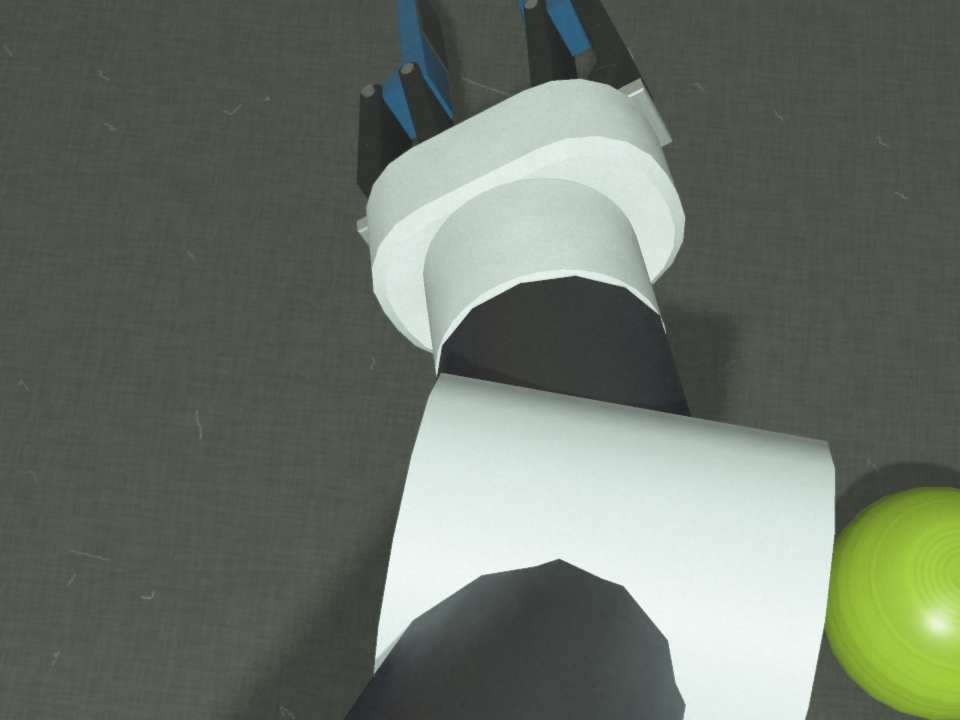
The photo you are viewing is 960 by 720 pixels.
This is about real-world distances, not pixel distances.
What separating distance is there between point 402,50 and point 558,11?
58 millimetres

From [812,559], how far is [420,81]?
24.1 centimetres

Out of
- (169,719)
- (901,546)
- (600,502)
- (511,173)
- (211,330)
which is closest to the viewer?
(600,502)

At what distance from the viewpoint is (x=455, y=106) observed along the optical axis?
652mm

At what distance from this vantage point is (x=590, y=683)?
0.28m

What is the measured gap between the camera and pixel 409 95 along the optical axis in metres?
0.48

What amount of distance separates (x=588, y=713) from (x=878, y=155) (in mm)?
419

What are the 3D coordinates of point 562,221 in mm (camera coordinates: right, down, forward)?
(21, -35, 388)

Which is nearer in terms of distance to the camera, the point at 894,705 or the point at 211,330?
the point at 894,705

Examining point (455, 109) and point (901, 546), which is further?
point (455, 109)

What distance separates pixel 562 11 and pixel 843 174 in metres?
0.20

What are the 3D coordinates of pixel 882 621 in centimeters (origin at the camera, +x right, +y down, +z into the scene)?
(13.1, 8.5, 50.4)

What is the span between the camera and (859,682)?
525 millimetres

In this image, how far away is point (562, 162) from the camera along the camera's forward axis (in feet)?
1.32

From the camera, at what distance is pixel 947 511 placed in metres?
0.51

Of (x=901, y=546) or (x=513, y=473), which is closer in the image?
(x=513, y=473)

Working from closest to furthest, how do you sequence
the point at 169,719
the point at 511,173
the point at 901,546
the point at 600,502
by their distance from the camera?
the point at 600,502 → the point at 511,173 → the point at 901,546 → the point at 169,719

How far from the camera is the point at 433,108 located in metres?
0.48

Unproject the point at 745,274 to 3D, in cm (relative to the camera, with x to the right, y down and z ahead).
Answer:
(10.7, -3.4, 62.1)

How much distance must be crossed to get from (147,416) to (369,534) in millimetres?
99

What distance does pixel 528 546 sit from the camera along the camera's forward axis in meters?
0.30

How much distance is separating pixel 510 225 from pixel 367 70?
29.1 cm

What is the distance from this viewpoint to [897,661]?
1.651ft
